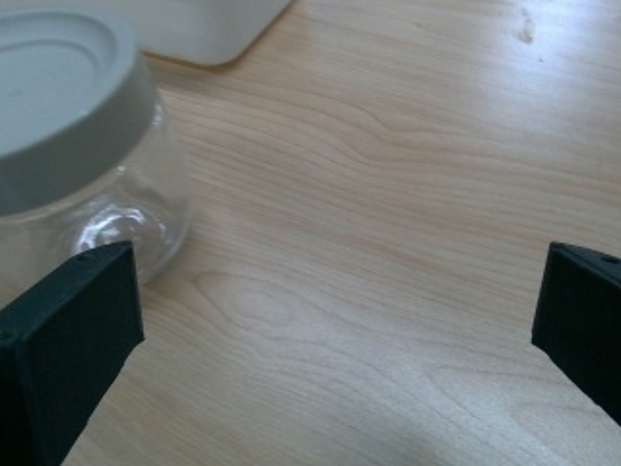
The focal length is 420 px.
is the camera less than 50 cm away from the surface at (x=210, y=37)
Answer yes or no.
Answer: yes
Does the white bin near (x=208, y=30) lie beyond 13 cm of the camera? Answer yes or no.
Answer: yes
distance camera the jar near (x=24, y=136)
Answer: Approximately 9.9 cm.
